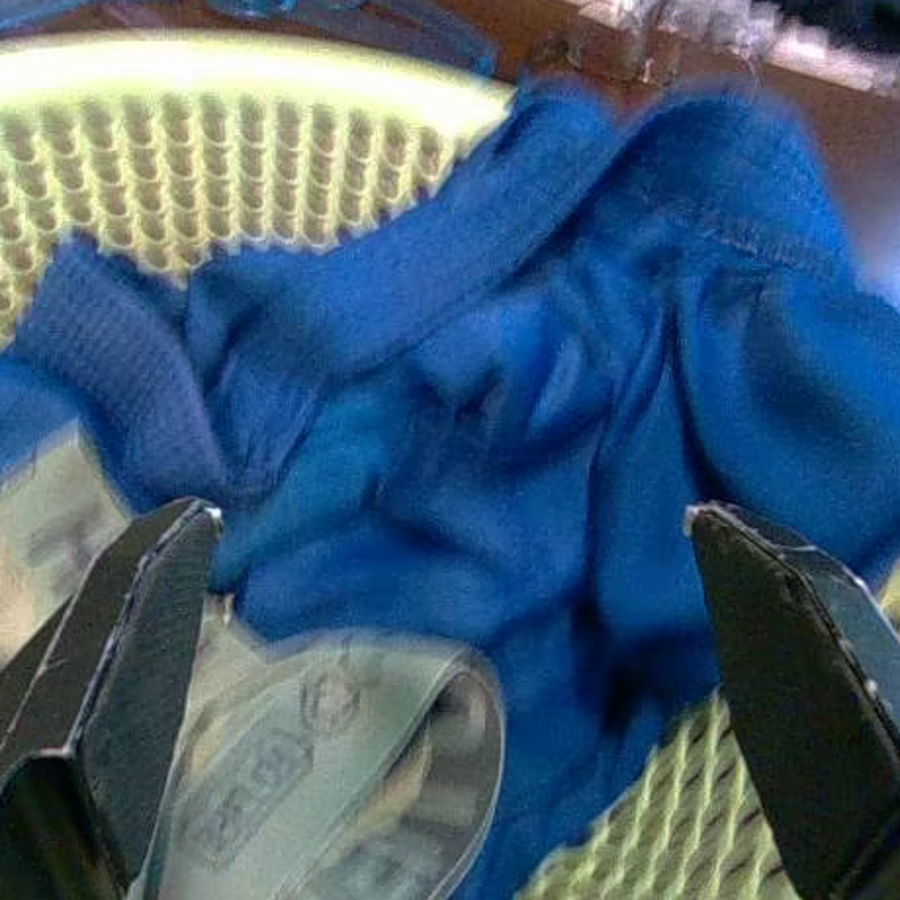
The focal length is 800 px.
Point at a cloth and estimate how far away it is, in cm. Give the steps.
Location: (454, 423)
Opposite edges: (240, 611), (799, 129)
Apparent size = sqrt((799 - 240)^2 + (611 - 129)^2) = 738 px
Actual size: about 18.3 cm
Distance = focal length * actual size / apparent size = 800 * 18.3 / 738 = 19.8 cm
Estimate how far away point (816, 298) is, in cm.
17.9
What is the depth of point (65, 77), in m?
0.214
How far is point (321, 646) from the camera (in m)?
0.179
